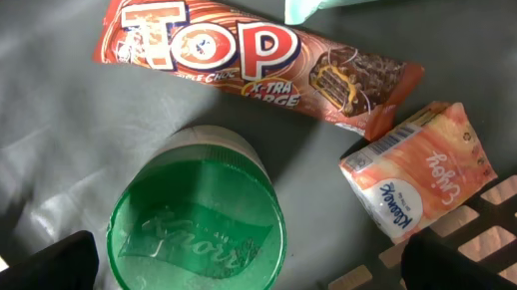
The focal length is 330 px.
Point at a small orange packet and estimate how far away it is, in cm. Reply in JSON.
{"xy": [415, 174], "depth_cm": 17.9}
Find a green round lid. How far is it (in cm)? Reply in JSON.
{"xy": [198, 226], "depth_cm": 11.7}
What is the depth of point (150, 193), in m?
0.114
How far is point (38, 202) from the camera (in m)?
0.196
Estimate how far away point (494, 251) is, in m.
0.166
